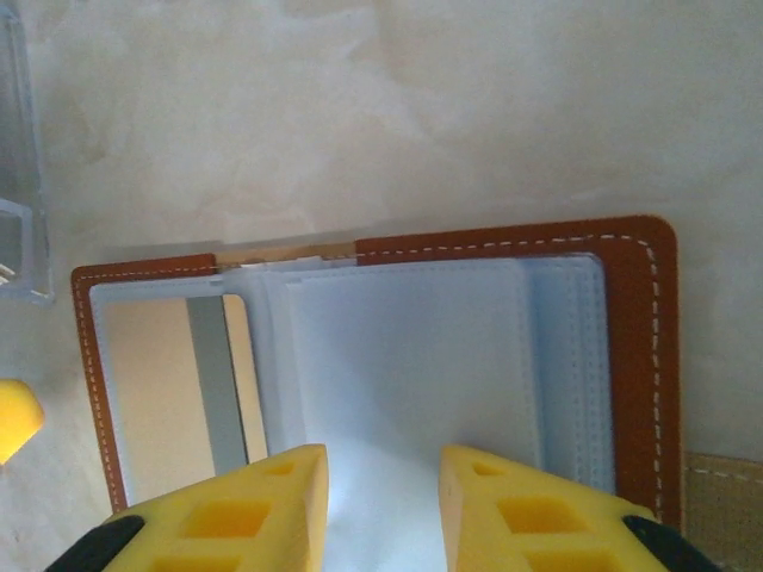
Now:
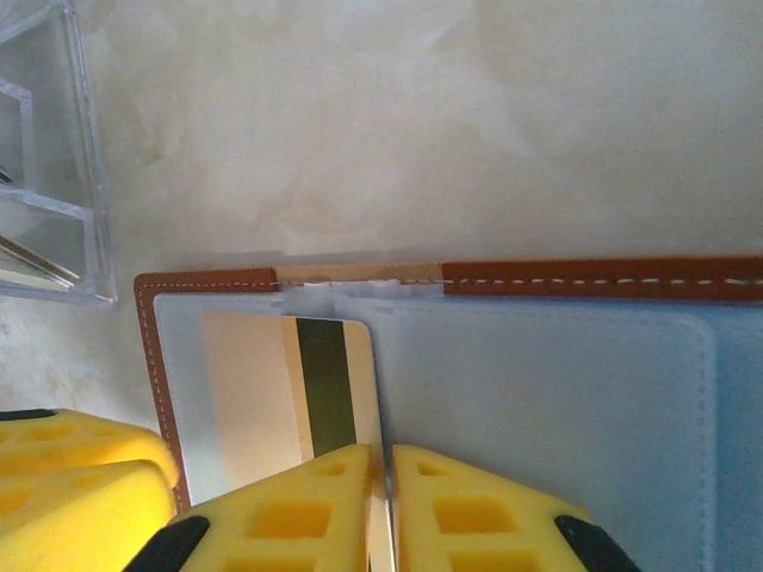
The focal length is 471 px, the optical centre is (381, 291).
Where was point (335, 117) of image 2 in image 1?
[268, 114]
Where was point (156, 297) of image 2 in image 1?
[93, 288]
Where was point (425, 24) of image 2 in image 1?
[340, 39]
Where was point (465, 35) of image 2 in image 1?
[371, 48]
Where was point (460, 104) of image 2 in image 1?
[369, 101]
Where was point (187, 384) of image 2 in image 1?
[127, 367]
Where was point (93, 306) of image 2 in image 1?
[28, 302]
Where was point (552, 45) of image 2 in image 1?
[435, 56]
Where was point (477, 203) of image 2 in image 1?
[384, 180]
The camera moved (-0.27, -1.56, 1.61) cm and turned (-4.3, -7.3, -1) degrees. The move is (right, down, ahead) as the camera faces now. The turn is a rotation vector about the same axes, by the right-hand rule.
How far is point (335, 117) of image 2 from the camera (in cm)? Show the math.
Match in image 1: (268, 114)
Lens distortion: small
Without the rotation = (268, 114) rotated by (4.3, 7.3, 1) degrees = (331, 75)
Shift in y = 75 − 117 = -42 px
Pixels from centre = 75 − 291 = -216 px
Depth = (focal length × move down − pixels from centre × move ahead) / shift = (471 × (-1.56) − (-216) × 1.61) / (-42) = (-734.76 − (-347.76)) / (-42) = -387 / (-42) = 9.2 cm
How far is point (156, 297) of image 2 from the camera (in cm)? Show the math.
Match in image 1: (93, 288)
Lens distortion: small
Without the rotation = (93, 288) rotated by (4.3, 7.3, 1) degrees = (169, 250)
Shift in y = 250 − 297 = -47 px
Pixels from centre = 250 − 291 = -41 px
Depth = (focal length × move down − pixels from centre × move ahead) / shift = (471 × (-1.56) − (-41) × 1.61) / (-47) = (-734.76 − (-66.01)) / (-47) = -668.75 / (-47) = 14.2 cm
